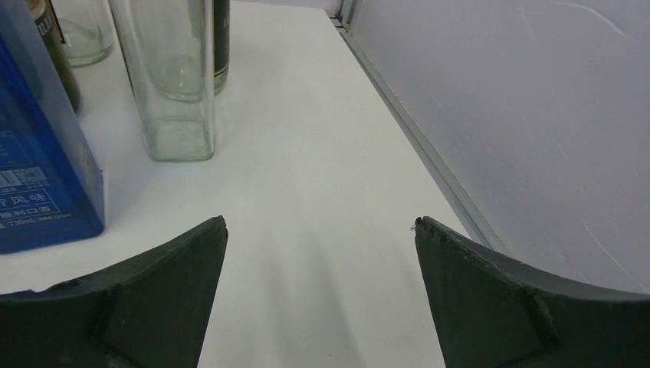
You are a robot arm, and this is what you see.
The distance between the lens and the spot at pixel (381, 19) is 50.5 cm.
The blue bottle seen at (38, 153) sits 15.6 cm from the camera.
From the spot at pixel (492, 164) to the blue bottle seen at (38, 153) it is 38.8 cm.
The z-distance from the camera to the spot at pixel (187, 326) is 10.6 cm.
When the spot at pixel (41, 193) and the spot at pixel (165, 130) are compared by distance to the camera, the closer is the spot at pixel (41, 193).
